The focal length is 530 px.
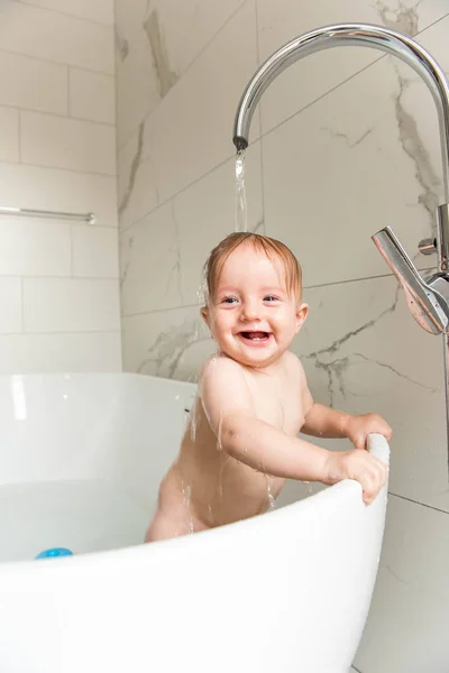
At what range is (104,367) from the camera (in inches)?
81.6

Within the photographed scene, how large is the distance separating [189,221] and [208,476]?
3.08 feet

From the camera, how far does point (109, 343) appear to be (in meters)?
2.09

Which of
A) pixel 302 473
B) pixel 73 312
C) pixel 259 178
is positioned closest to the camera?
pixel 302 473

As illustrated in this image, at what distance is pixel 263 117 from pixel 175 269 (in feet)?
1.90

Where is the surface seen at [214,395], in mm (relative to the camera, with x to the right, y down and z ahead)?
(-12, 71, 646)

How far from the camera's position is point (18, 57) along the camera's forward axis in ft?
6.42

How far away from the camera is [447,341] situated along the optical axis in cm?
62

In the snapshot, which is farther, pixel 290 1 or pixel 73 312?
pixel 73 312

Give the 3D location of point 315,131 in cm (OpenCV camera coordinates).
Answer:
(17, -38, 98)

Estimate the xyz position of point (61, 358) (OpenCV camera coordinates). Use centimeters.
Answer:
(-61, 8, 200)

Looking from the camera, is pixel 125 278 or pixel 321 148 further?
pixel 125 278

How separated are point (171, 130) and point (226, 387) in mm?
1207

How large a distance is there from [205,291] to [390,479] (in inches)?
15.8

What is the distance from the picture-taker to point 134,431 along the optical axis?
1.50 m

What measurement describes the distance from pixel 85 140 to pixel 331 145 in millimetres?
1419

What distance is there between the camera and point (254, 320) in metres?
0.66

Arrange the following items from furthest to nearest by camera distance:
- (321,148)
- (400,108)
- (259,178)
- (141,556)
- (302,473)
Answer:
(259,178)
(321,148)
(400,108)
(302,473)
(141,556)

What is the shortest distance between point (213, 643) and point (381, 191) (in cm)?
68

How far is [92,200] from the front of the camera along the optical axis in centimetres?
207

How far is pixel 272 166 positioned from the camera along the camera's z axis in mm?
1110

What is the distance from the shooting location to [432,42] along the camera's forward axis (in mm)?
743

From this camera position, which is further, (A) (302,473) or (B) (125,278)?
(B) (125,278)
